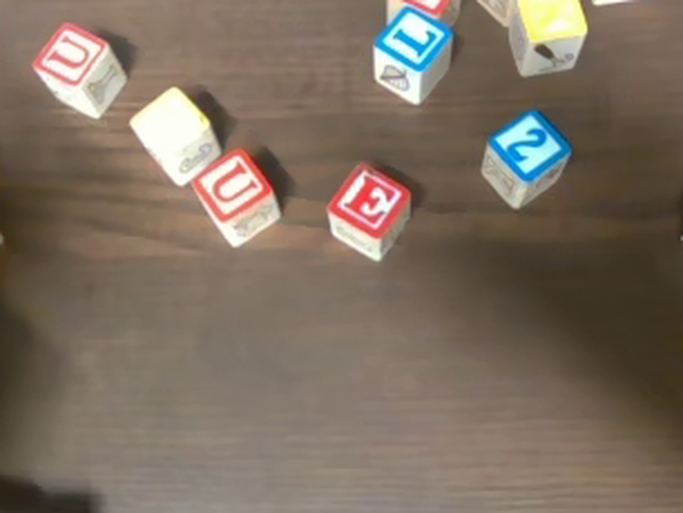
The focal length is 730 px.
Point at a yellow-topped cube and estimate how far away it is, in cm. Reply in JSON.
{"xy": [545, 27], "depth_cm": 36.3}
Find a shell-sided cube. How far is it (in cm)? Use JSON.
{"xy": [172, 130], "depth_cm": 35.7}
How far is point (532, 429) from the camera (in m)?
0.344
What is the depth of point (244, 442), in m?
0.349
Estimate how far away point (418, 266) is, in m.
0.367
